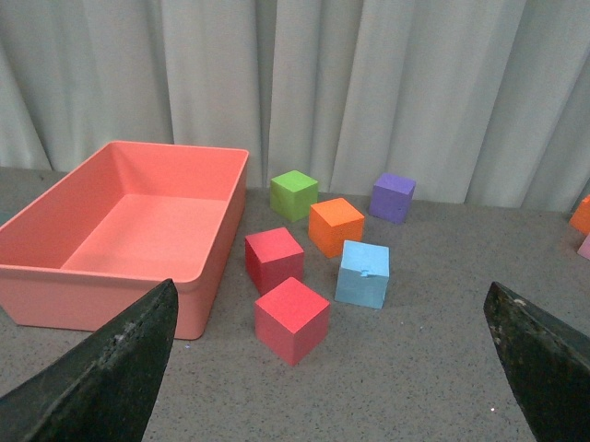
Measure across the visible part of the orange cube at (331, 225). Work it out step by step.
True span ≈ 8.3 cm
Edges: (312, 239), (356, 209)
Apparent span = √((356 − 312)² + (239 − 209)²) = 53 px
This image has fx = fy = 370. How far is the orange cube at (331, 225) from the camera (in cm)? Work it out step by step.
Depth = focal length × true span / apparent span = 370 × 8.3 / 53 = 57.9 cm
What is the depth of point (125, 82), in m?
0.64
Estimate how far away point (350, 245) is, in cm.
49.1
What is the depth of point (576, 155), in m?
0.67
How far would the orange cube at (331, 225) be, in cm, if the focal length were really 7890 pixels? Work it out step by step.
Depth = focal length × true span / apparent span = 7890 × 8.3 / 53 = 1235.6 cm
